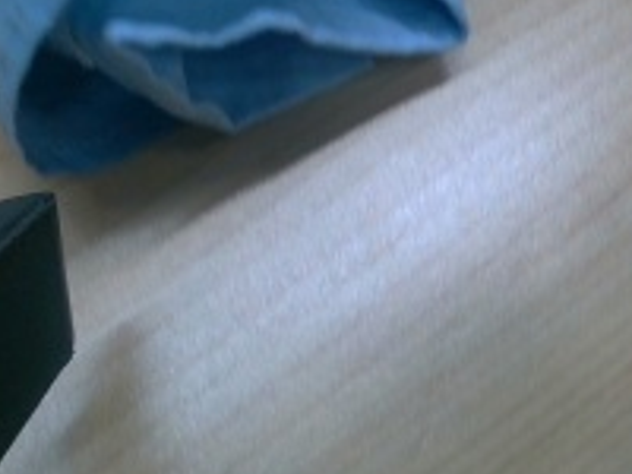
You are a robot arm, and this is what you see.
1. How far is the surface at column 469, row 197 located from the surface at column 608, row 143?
About 32 millimeters apart.
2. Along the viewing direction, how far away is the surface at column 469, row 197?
Approximately 128 millimeters.
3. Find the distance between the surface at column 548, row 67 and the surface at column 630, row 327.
About 56 millimeters apart.
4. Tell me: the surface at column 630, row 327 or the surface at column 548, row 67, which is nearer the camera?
The surface at column 630, row 327, by the look of it.
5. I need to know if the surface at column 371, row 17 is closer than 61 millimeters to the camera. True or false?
False
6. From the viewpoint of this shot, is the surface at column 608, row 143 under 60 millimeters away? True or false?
False
